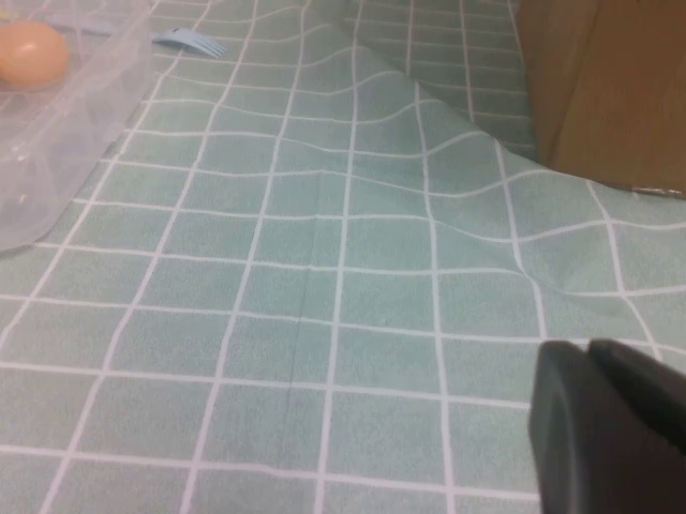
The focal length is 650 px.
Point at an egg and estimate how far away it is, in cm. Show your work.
Position in the image: (34, 50)
Opposite edges: (34, 23), (34, 87)
Span in pixels = 87 - 23 = 64 px
True span ≈ 4.0 cm
Distance from the camera = focal length × true span / span in pixels = 650 × 4.0 / 64 = 40.6 cm
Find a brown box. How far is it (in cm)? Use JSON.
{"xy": [604, 59], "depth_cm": 33.1}
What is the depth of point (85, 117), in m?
0.34
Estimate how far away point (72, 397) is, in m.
0.26
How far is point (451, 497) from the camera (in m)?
0.23
